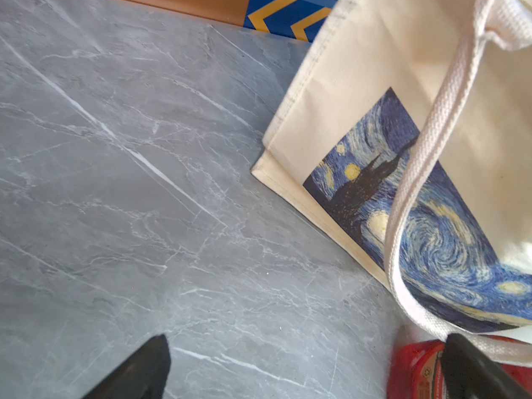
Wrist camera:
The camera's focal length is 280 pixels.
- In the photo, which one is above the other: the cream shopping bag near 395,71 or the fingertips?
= the cream shopping bag near 395,71
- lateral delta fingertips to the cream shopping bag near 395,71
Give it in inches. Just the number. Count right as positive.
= 2.3
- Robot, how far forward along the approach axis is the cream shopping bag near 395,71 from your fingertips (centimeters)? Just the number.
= 14.2
